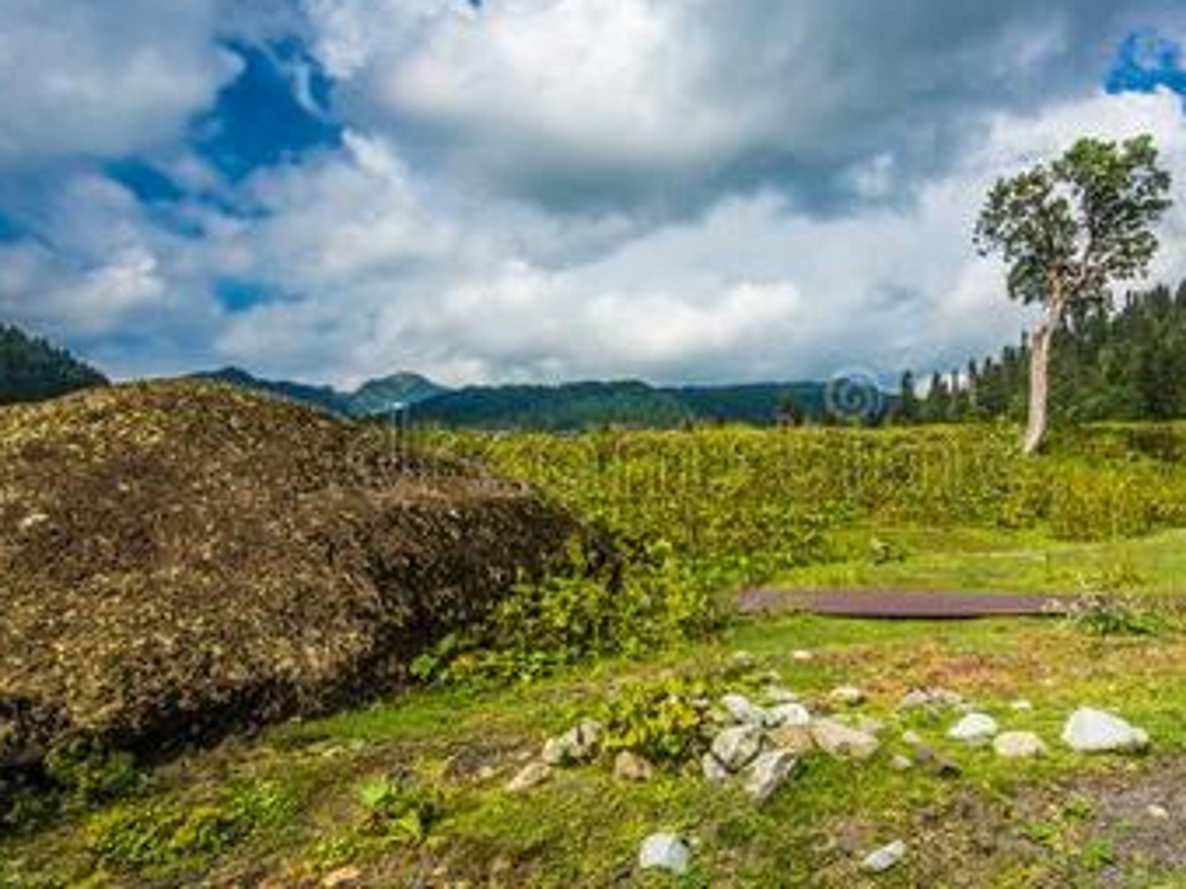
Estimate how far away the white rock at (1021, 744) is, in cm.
528.5
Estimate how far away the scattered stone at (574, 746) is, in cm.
566.8
